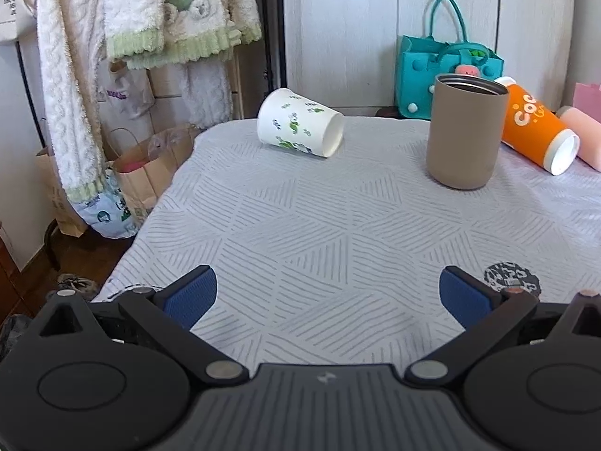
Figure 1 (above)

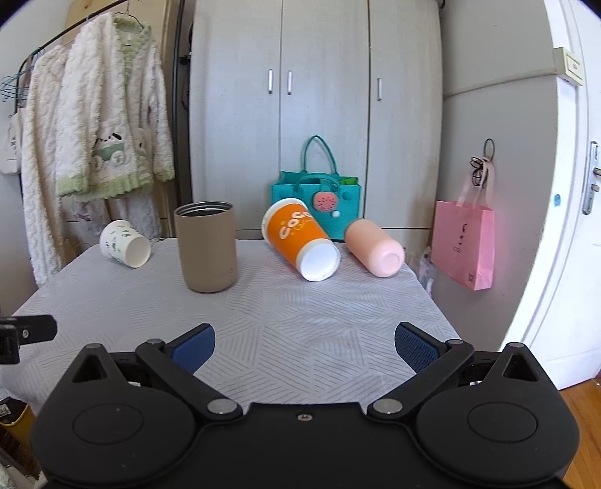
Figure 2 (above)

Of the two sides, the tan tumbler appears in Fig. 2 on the left.
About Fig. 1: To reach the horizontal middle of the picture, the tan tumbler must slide left.
